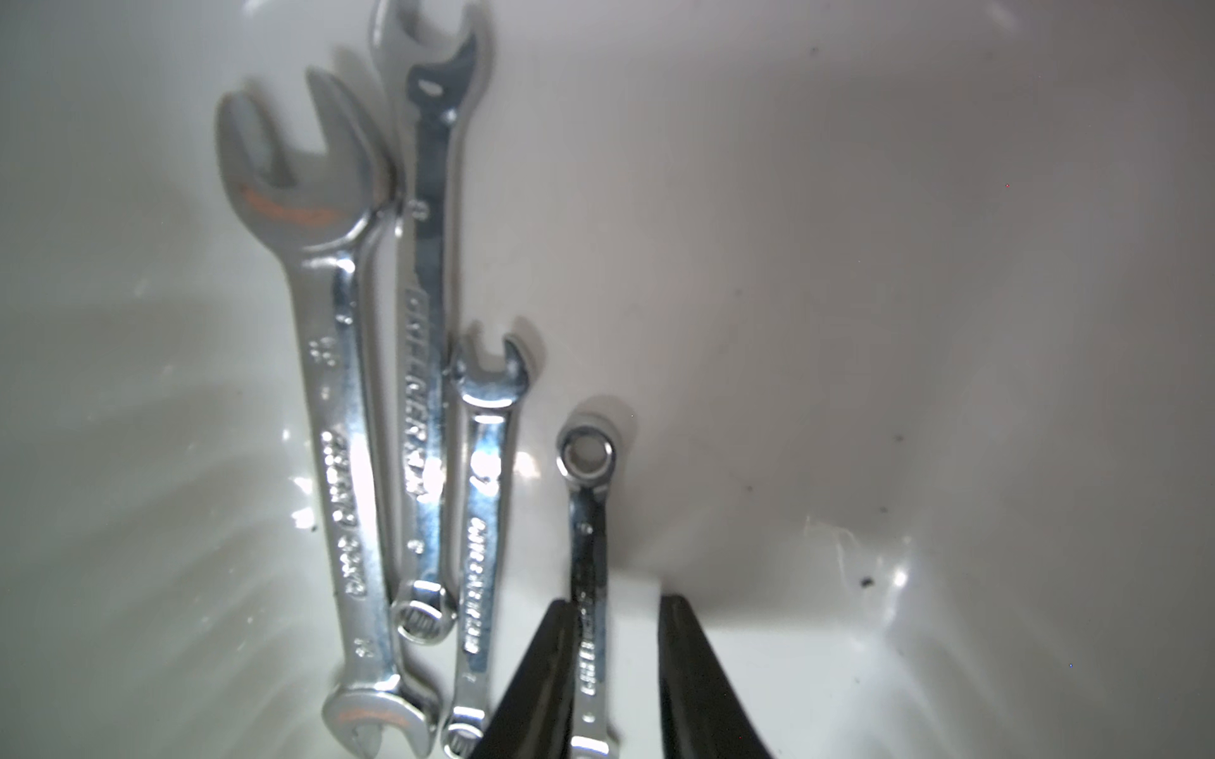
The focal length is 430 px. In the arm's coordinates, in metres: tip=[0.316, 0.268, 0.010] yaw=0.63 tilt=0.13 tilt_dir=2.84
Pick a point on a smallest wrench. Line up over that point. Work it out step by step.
Smallest wrench: at (586, 526)
Going straight down, the gripper lands at: (610, 620)
Error right in the picture ≈ -0.005 m
Error up in the picture ≈ 0.026 m
Picture right, in the arm's axes = (cos(yaw), sin(yaw)) = (cos(0.63), sin(0.63)) = (0.808, 0.589)
Picture up, in the arm's axes = (-sin(yaw), cos(yaw)) = (-0.589, 0.808)
Move = error right × picture right + error up × picture up = -0.005 × (0.808, 0.589) + 0.026 × (-0.589, 0.808) = (-0.019, 0.018) m
Goal = tip + move = (0.316, 0.268) + (-0.019, 0.018) = (0.297, 0.286) m
Distance to move = √((-0.019)² + 0.018²) = 0.026 m
Already lined up (within 0.02 m)? 0.026 ≥ 0.02, so no
